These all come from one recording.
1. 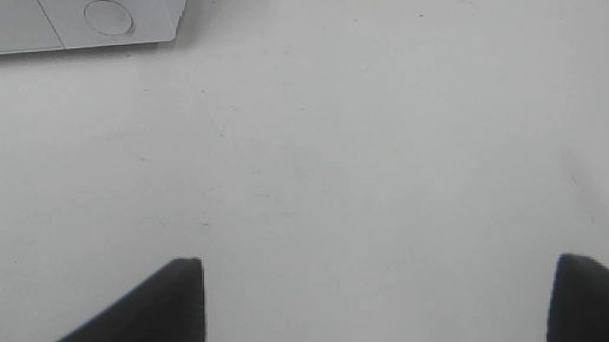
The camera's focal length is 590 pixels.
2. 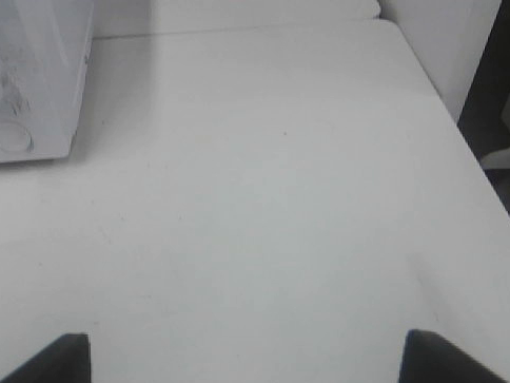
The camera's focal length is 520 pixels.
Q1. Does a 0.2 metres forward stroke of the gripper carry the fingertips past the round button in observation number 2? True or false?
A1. False.

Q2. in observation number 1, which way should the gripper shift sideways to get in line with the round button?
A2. Left.

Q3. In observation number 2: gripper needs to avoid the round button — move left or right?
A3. Right.

